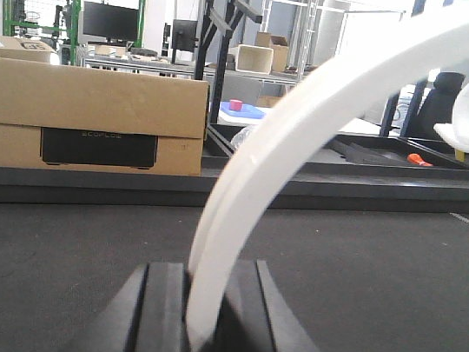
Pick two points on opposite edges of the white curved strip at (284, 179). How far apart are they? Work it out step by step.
Real span ≈ 7.3 cm
Edges: (193, 278), (444, 8)
Span in the image = √((444 - 193)² + (278 - 8)²) = 369 px
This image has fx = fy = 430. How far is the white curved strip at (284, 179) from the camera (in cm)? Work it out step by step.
Distance from the camera = focal length × real span / span in the image = 430 × 7.3 / 369 = 8.5 cm
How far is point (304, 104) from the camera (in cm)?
8.6
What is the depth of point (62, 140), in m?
0.89
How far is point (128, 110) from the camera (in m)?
0.91
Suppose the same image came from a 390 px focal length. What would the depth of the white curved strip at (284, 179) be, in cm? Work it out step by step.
Distance from the camera = focal length × real span / span in the image = 390 × 7.3 / 369 = 7.7 cm
